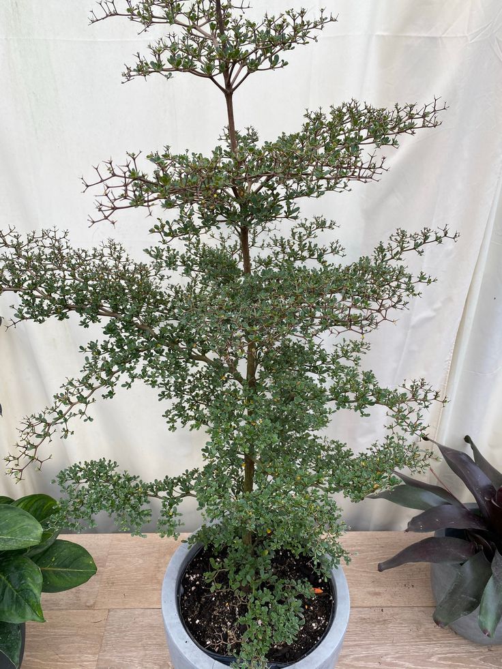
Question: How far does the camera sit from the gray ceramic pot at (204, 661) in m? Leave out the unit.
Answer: 1.176

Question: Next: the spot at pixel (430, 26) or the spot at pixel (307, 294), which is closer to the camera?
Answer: spot at pixel (307, 294)

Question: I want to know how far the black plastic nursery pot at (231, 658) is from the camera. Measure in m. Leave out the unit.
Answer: 1.193

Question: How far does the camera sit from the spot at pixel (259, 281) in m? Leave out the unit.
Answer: 1.047

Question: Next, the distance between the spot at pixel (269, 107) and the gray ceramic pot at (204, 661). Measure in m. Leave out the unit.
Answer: 1.006

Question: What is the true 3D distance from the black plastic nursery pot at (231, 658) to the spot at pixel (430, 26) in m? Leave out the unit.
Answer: 1.174

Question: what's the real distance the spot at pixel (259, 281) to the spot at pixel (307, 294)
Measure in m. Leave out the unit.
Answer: 0.084

